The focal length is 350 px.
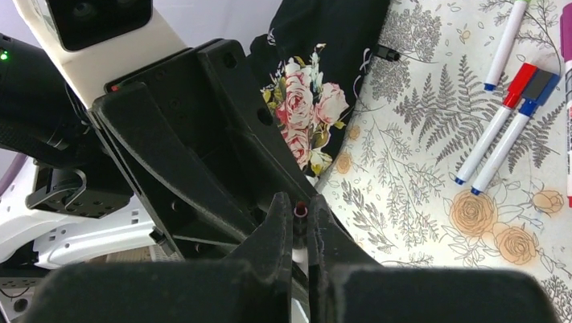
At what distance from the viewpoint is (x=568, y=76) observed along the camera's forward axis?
8.87 inches

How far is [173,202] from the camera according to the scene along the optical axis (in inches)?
6.93

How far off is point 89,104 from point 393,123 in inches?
11.42

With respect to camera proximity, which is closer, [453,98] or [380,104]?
[453,98]

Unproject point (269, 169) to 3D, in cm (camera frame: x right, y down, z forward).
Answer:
(-0.8, 0.4, 17.1)

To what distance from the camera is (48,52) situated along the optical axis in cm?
15.9

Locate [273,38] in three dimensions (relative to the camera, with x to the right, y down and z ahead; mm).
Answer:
(-18, -180, 512)

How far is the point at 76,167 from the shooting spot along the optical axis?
0.25 metres

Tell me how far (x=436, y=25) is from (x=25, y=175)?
40.0 centimetres

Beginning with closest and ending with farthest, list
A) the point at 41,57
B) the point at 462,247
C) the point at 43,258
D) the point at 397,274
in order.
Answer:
the point at 397,274 → the point at 41,57 → the point at 462,247 → the point at 43,258

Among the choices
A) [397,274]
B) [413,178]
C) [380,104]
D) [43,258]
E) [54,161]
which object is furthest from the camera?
[43,258]

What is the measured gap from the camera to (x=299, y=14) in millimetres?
488

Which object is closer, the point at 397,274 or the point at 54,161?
the point at 397,274

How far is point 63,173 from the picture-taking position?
26.8 centimetres

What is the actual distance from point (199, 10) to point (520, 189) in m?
0.56

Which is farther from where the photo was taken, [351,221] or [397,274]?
[351,221]

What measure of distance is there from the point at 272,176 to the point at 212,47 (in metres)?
0.07

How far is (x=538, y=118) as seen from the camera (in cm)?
24.6

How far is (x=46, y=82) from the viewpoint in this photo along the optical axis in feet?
0.66

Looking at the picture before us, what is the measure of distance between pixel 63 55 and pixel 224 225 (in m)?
0.10

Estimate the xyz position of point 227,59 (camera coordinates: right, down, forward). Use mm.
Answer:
(-29, -51, 175)

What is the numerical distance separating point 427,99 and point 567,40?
0.12 metres

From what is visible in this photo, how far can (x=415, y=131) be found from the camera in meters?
0.34
